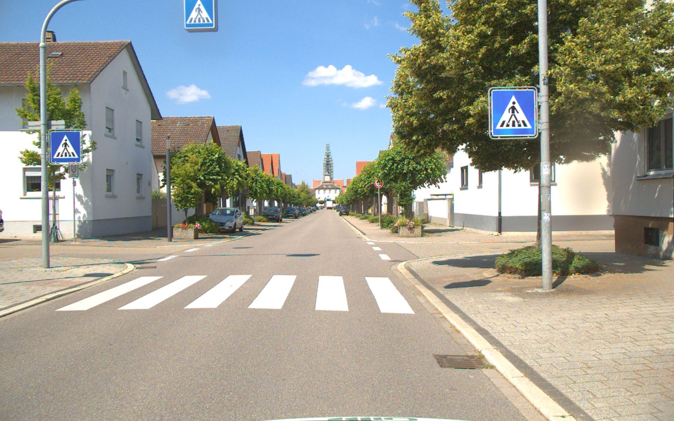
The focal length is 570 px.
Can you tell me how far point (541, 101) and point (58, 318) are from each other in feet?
27.2

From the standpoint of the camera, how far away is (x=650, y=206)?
525 inches

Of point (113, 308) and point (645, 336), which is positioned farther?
point (113, 308)

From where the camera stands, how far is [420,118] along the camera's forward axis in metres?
12.5

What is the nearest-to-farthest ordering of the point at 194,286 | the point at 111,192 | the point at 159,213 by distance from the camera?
the point at 194,286
the point at 111,192
the point at 159,213

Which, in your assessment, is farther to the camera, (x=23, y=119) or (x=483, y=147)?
(x=23, y=119)

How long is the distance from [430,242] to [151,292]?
15.2m

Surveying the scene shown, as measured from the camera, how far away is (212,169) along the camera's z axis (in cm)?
3031

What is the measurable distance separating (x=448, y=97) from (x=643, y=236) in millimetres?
6394

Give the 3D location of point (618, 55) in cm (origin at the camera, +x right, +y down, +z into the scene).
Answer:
(448, -235, 921)

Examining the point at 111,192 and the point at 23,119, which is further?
the point at 111,192

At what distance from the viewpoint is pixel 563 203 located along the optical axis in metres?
25.3

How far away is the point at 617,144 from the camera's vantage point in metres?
14.8

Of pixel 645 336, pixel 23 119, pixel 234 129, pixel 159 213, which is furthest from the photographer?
pixel 234 129

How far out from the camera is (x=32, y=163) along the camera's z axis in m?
23.3

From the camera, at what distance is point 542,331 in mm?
6929

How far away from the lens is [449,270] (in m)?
13.2

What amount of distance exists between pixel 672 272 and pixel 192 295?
891 centimetres

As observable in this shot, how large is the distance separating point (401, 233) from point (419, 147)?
49.9 feet

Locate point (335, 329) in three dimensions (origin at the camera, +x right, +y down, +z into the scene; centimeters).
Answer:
(-9, 149, 721)

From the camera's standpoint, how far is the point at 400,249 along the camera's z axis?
1989 cm

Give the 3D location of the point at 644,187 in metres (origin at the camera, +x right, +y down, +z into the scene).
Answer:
(7.25, -0.46, 13.61)

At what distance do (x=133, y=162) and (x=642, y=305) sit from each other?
27700 mm
